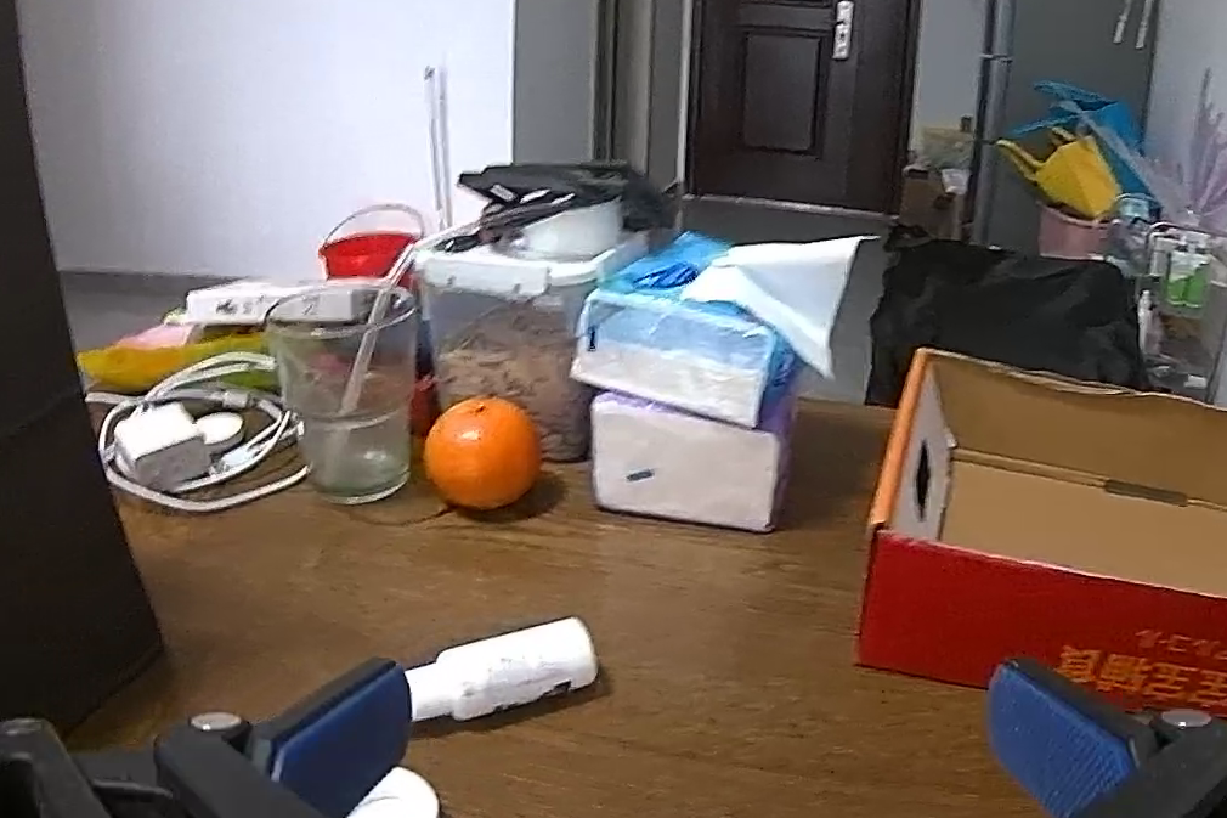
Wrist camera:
Q1. To slide the cardboard box seen at (1155, 546) away from the centre of the photo, which side of it should I push, left or right?
A. right B. left
A1. B

Q2. For the longest reach from an image edge to the cardboard box seen at (1155, 546), should the arm enter from the right or left edge?
A. left B. right
A2. A

